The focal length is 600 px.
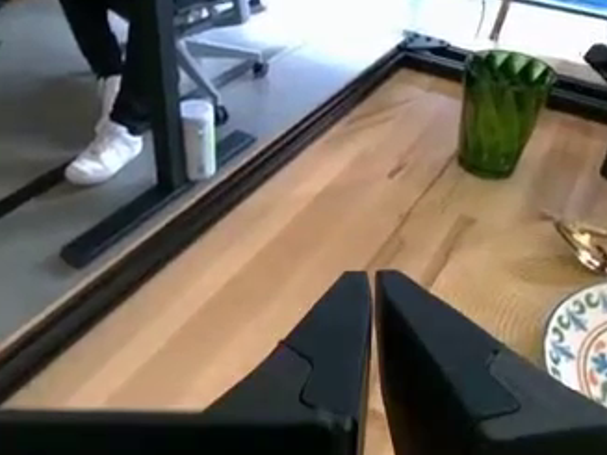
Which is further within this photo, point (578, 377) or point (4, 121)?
point (4, 121)

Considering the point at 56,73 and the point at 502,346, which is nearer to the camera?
the point at 502,346

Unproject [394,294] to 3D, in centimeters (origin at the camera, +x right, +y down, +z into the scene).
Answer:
(1.4, 1.0, 9.4)

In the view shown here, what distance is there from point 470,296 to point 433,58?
430 mm

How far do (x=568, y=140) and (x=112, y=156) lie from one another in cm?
142.4

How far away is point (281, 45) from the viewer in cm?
260.8

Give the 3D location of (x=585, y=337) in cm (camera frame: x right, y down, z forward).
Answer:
(20.5, 7.9, 43.5)

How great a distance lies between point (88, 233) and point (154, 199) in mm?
206

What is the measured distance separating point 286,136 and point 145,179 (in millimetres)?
1266

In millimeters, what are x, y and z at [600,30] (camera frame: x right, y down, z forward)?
(1510, -1000, 2951)

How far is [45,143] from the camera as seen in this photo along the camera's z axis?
6.405 feet

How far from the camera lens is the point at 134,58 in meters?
1.604

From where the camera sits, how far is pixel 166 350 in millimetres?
432

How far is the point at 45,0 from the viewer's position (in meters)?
2.959

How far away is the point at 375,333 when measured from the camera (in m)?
0.098

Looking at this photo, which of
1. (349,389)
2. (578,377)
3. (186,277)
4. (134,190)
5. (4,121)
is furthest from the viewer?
(4,121)

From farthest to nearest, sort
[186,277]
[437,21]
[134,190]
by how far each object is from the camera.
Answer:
[437,21] > [134,190] > [186,277]

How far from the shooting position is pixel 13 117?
207.5 cm

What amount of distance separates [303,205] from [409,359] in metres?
0.486

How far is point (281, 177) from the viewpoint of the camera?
1.959 feet

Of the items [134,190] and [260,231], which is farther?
[134,190]

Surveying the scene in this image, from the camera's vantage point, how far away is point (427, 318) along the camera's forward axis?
0.084 meters

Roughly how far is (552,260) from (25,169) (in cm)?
171.1
